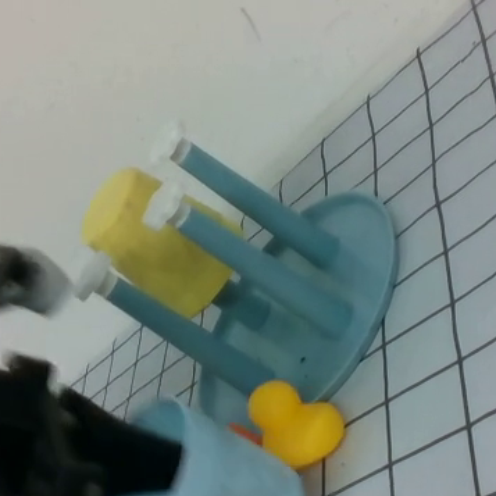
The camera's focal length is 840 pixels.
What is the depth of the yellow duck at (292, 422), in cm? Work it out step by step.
Physical size ≈ 5.1 cm
Opposite edges: (251, 393), (333, 451)
Size in the image = √((333 − 251)² + (451 − 393)²) = 100 px
Depth = focal length × physical size / size in the image = 840 × 5.1 / 100 = 42.8 cm
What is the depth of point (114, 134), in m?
0.584
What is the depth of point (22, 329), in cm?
68.8
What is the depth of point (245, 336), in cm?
52.5
